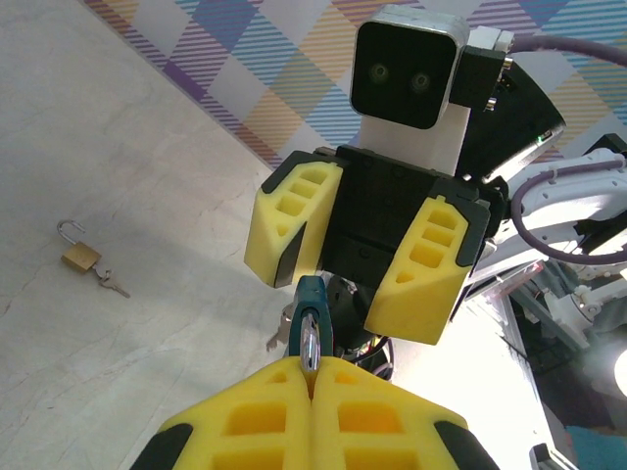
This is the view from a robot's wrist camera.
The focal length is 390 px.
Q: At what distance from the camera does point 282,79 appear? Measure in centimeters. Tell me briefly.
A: Point 282,79 appears at a camera distance of 68.6 centimeters.
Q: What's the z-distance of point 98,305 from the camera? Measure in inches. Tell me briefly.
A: In this image, the depth of point 98,305 is roughly 13.6 inches.
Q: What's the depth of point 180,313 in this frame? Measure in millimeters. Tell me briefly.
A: In camera coordinates, point 180,313 has a depth of 394 millimeters.
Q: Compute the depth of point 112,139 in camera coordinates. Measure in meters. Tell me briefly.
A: From the lens, point 112,139 is about 0.476 meters away.
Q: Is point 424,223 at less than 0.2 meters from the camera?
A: yes
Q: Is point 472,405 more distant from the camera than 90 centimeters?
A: no
